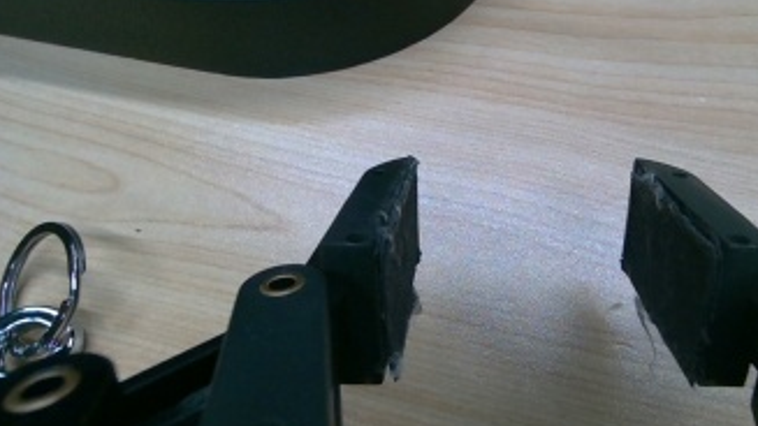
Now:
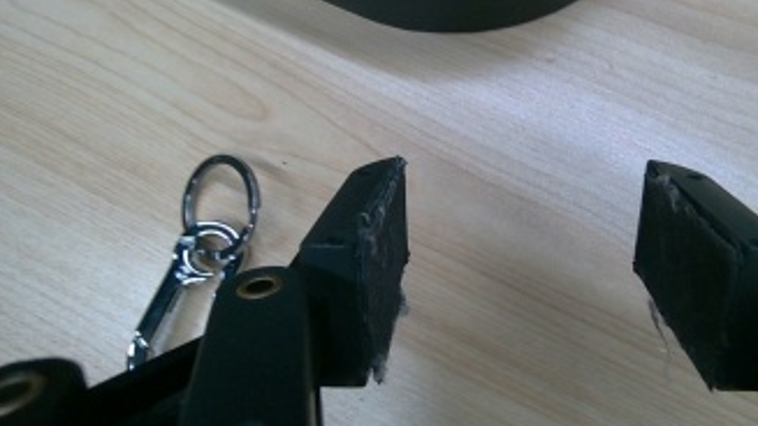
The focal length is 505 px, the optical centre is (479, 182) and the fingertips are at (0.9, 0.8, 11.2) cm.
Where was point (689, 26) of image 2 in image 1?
[560, 27]
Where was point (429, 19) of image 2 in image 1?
[295, 58]
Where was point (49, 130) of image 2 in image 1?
out of view
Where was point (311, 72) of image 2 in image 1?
[172, 135]
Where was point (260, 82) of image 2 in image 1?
[112, 153]
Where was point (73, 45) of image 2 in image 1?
out of view
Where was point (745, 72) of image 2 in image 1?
[625, 55]
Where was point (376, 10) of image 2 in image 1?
[238, 60]
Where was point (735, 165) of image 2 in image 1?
[644, 137]
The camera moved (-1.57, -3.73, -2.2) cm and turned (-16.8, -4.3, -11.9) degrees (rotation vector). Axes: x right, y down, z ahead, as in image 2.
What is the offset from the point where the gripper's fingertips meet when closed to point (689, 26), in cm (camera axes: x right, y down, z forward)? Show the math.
Same point in image 1: (560, 27)
Lens distortion: small
Without the rotation = (560, 27) rotated by (16.8, 4.3, 11.9) degrees = (667, -131)
Shift in y = -131 − 26 = -157 px
Pixels from centre = -131 − 182 = -313 px
Depth = (focal length × move down − pixels from centre × move ahead) / shift = (505 × (-3.73) − (-313) × (-2.2)) / (-157) = (-1883.65 − 688.6) / (-157) = -2572.25 / (-157) = 16.4 cm
Right of the camera = (x − centre x) × depth / focal length = (689 − 479) × 16.4 / 505 = 6.8 cm
Down from the camera = (y − centre y) × depth / focal length = (26 − 182) × 16.4 / 505 = -5.1 cm
From the fingertips = (right, down, depth) − fingertips = (6.8, -5.1, 16.4) − (0.9, 0.8, 11.2) = (5.9, -5.9, 5.2) cm
If I closed now, would that point be between the fingertips? no
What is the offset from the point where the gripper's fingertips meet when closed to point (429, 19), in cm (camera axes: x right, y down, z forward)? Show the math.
Same point in image 1: (295, 58)
Lens distortion: small
Without the rotation = (295, 58) rotated by (16.8, 4.3, 11.9) degrees = (364, -148)
Shift in y = -148 − 19 = -167 px
Pixels from centre = -148 − 182 = -330 px
Depth = (focal length × move down − pixels from centre × move ahead) / shift = (505 × (-3.73) − (-330) × (-2.2)) / (-167) = (-1883.65 − 726) / (-167) = -2609.65 / (-167) = 15.6 cm
Right of the camera = (x − centre x) × depth / focal length = (429 − 479) × 15.6 / 505 = -1.5 cm
Down from the camera = (y − centre y) × depth / focal length = (19 − 182) × 15.6 / 505 = -5.0 cm
From the fingertips = (right, down, depth) − fingertips = (-1.5, -5.0, 15.6) − (0.9, 0.8, 11.2) = (-2.4, -5.8, 4.4) cm
If I closed now, would that point be between the fingertips? no
